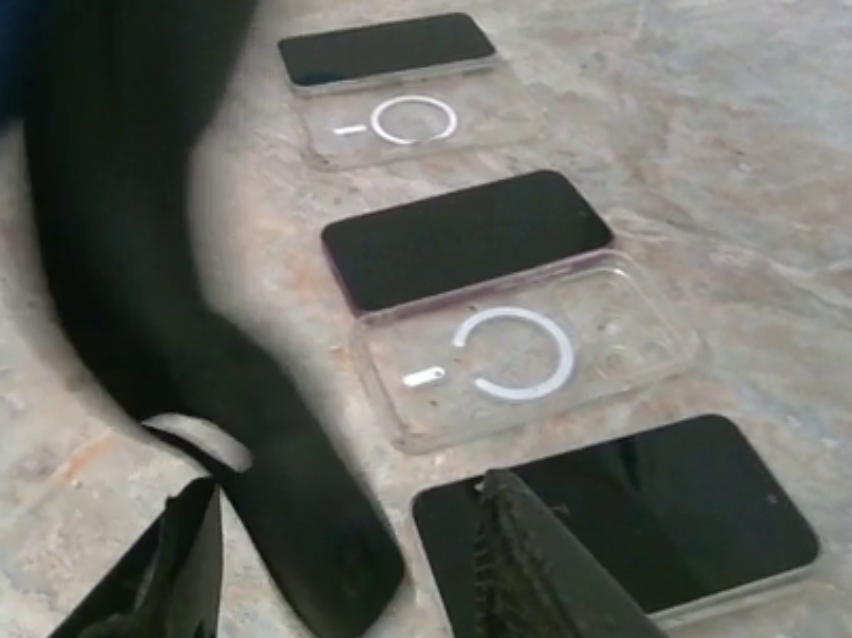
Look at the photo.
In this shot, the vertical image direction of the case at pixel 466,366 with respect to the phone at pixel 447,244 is down.
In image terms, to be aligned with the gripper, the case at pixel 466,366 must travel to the left.
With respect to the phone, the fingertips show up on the left side of the frame.
